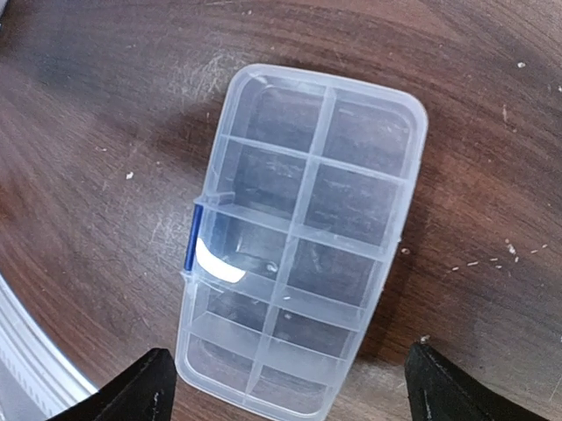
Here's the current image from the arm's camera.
From the camera, how far is point 353,228?

10.7 centimeters.

how far away is point 112,151 from the camera in this shot

13.2 centimeters.

Using depth, how far is point 479,162 from point 353,228?

5.5 centimeters.

depth of point 347,228

10.8 centimeters.

